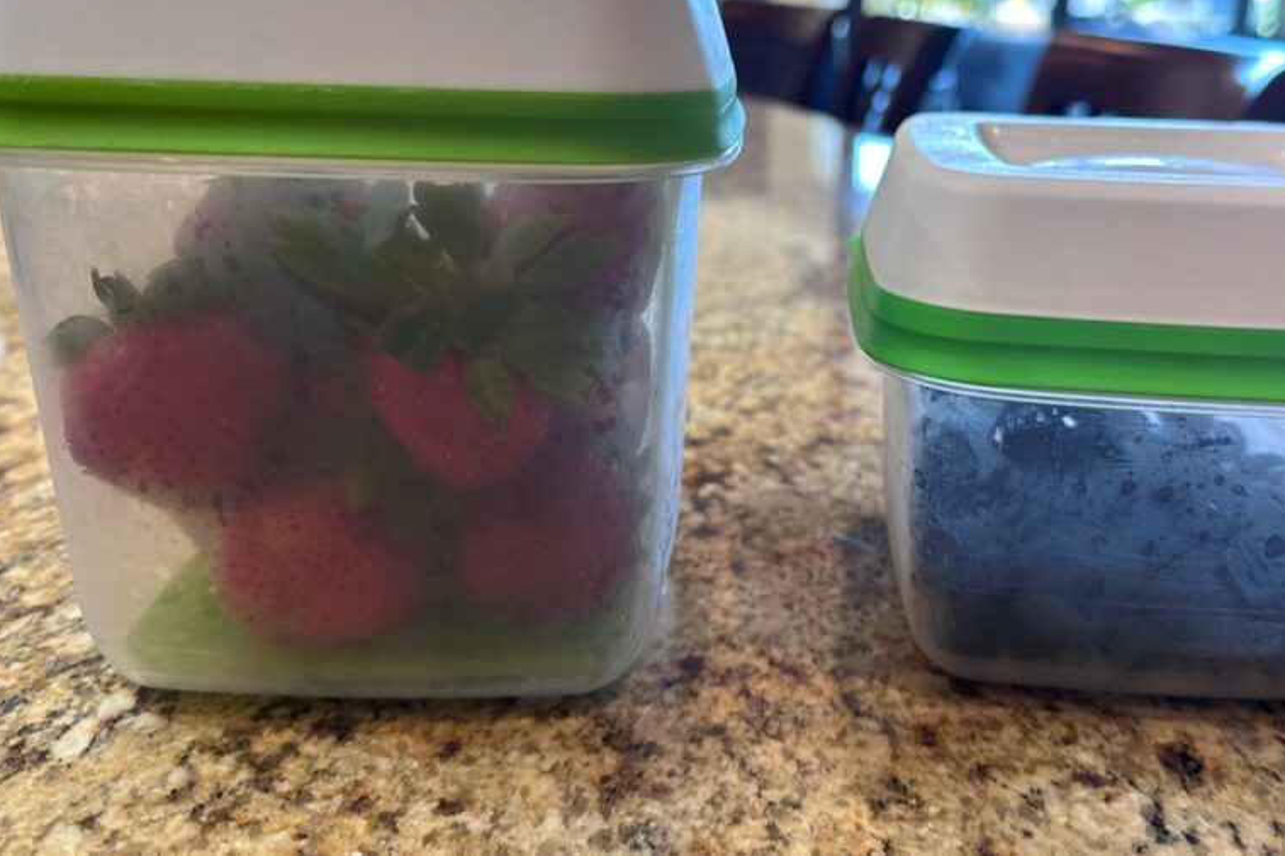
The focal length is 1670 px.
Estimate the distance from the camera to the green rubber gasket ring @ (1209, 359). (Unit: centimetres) The camera is 37.2 centimetres from the green rubber gasket ring @ (1209, 359).
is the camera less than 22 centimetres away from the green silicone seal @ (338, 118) No.
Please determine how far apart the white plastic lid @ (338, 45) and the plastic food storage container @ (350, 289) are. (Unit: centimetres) Roughly 5.3 centimetres.
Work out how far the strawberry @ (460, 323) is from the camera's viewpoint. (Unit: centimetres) 36.3 centimetres.
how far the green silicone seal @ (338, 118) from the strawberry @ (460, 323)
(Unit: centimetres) It's about 5.1 centimetres.
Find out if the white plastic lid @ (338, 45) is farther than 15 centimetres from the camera Yes.
